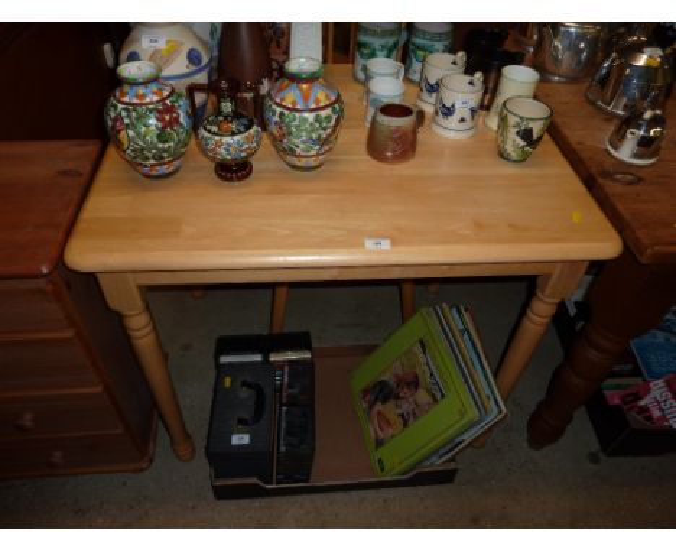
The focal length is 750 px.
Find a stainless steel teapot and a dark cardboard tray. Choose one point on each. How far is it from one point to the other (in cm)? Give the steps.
Stainless steel teapot: at (568, 49), depth ≈ 167.7 cm
Dark cardboard tray: at (335, 441), depth ≈ 177.3 cm
Difference across the image ≈ 104.1 cm
Depth difference = 177.3 − 167.7 = 9.6 cm
Total distance = √(difference across the image² + depth difference²) = √(104.1² + 9.6²) = 104.5 cm
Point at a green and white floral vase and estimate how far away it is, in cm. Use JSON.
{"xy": [148, 120], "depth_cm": 131.9}
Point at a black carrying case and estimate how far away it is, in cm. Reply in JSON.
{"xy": [263, 409], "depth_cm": 162.8}
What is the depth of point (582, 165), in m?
1.490
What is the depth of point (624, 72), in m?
1.562
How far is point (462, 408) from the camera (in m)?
1.510
